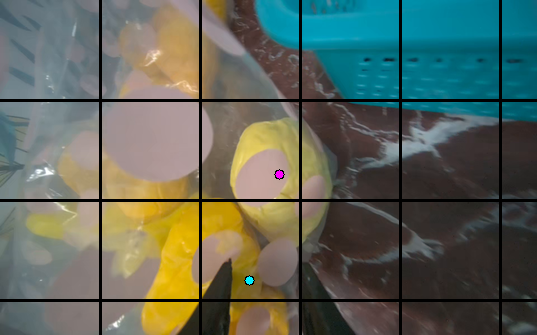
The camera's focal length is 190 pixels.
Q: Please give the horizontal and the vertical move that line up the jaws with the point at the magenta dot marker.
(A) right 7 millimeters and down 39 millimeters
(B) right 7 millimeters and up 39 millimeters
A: (B) right 7 millimeters and up 39 millimeters
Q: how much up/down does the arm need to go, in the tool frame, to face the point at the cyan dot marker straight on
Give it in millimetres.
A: Down 7 millimeters.
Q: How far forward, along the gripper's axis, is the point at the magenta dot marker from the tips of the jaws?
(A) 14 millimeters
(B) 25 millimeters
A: (B) 25 millimeters
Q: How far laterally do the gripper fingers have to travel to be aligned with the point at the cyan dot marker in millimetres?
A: Left 8 millimeters.
